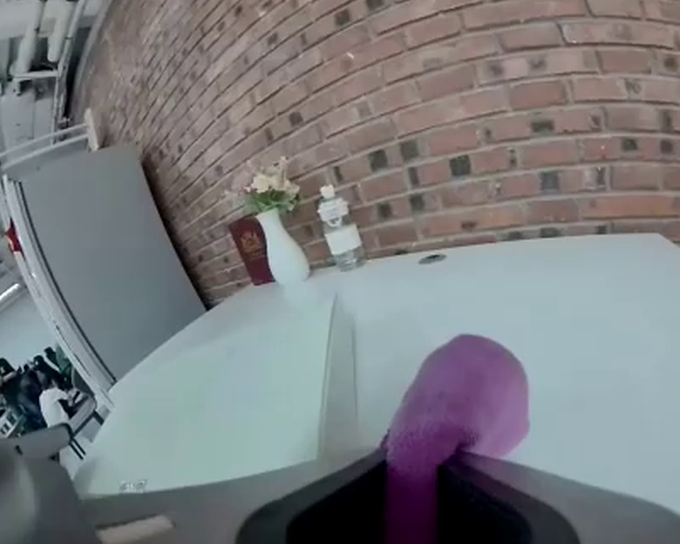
**Question:** I need to know: is point x=555, y=264 over 100 mm from the camera?
Options: No | Yes
**Answer:** Yes

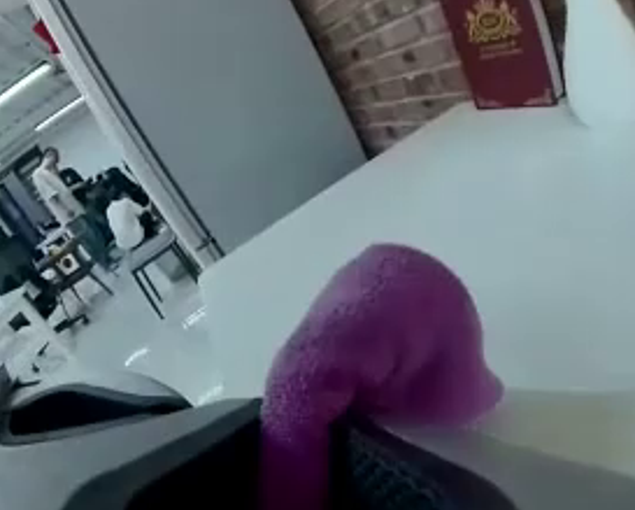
**Question:** I need to know: is point x=233, y=12 over 1000 mm from the camera?
Options: Yes | No
**Answer:** No

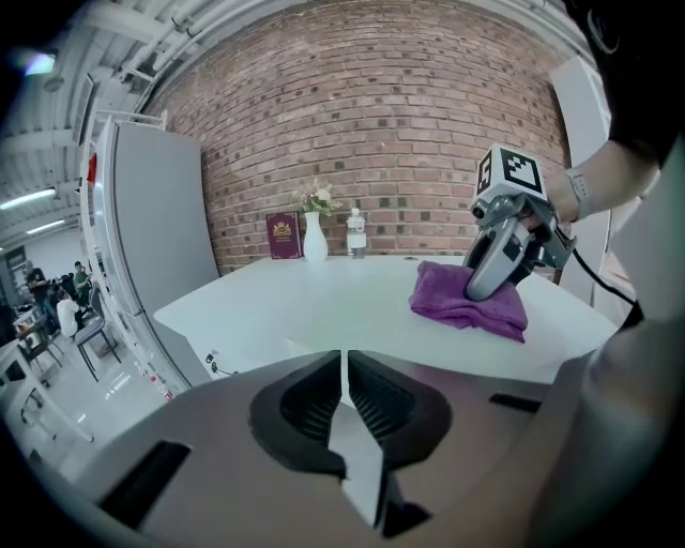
**Question:** I need to know: is point x=467, y=197 over 1300 mm from the camera?
Options: No | Yes
**Answer:** No

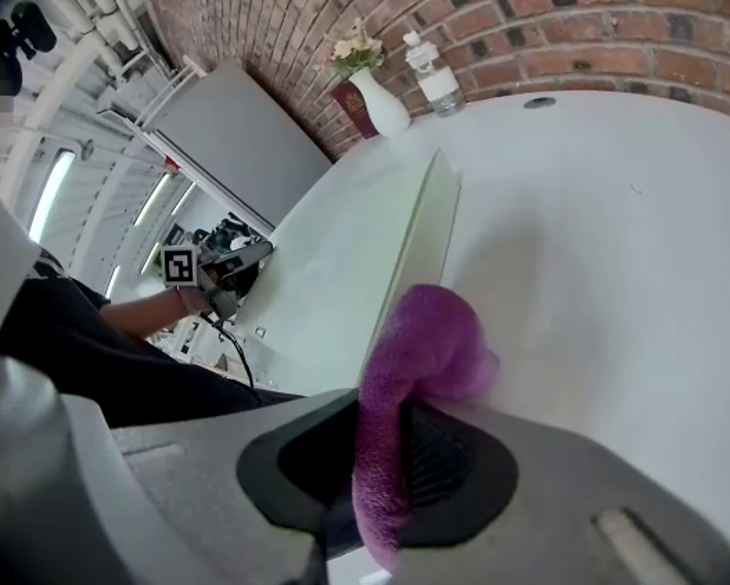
**Question:** I need to know: is point x=377, y=144 over 1000 mm from the camera?
Options: Yes | No
**Answer:** No

